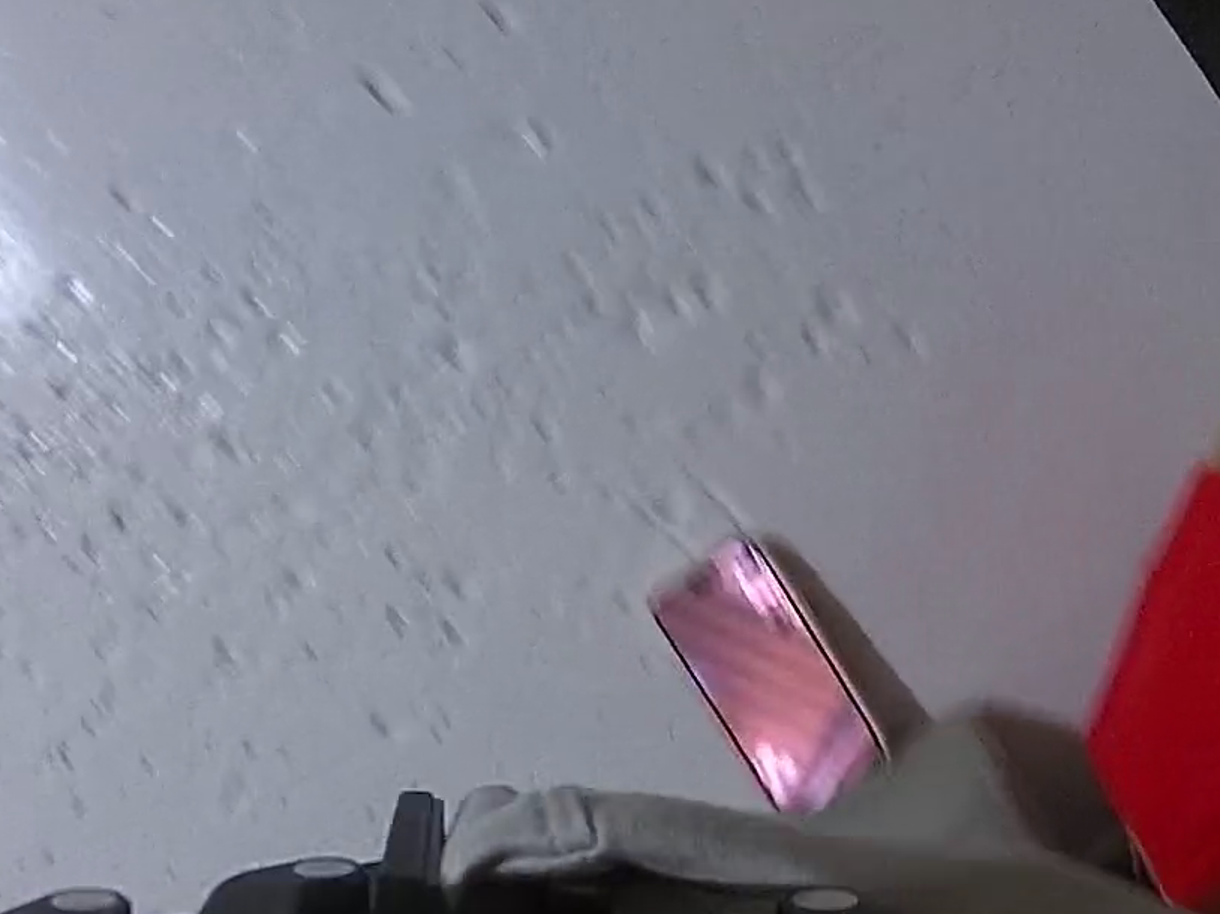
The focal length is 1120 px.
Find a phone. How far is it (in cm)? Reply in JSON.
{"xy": [736, 624], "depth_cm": 61.8}
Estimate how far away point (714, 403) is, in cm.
60.3
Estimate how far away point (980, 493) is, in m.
0.591
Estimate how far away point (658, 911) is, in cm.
9.2
